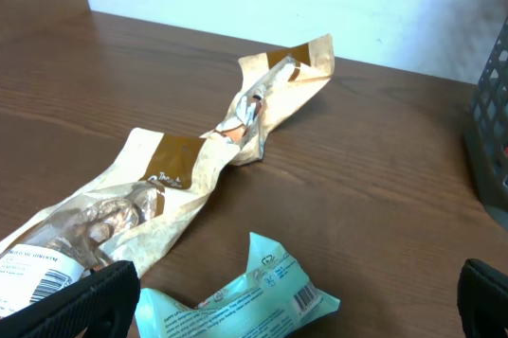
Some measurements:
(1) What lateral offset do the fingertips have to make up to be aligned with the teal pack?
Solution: left 8 mm
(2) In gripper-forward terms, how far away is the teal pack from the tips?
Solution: about 62 mm
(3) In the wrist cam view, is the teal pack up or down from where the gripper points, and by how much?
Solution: down 82 mm
